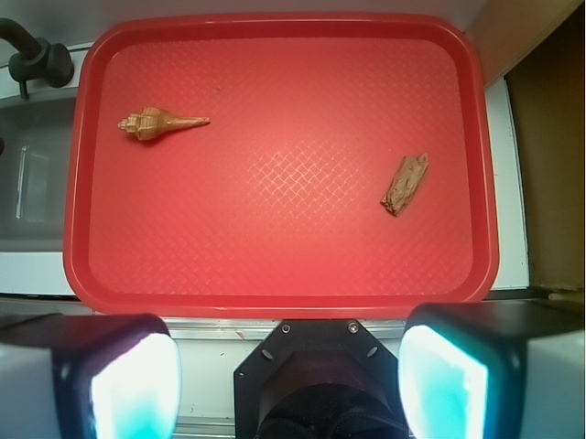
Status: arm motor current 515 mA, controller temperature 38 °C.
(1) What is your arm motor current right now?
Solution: My arm motor current is 515 mA.
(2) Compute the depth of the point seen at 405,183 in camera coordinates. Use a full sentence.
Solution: In camera coordinates, the point seen at 405,183 has a depth of 28.7 cm.
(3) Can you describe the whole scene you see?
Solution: A red tray with a textured surface and rounded corners fills most of the view, with a pointed spiral shell on its left side and a rough brown piece that looks like wood or bark on its right. Part of a grey sink and a dark tap can be seen at the left, and a brown panel is at the right. Along the bottom edge are dark gripper parts with bright bluish-white glowing areas.
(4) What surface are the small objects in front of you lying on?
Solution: A red textured tray.
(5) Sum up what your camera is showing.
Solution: The picture shows a spiral shell and a rough brown piece resembling wood or bark on a red tray beside a grey sink, with gripper parts at the bottom edge.
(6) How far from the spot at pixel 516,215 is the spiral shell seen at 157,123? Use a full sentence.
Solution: The actual distance between the spiral shell seen at 157,123 and the spot at pixel 516,215 is close to 37.2 cm.
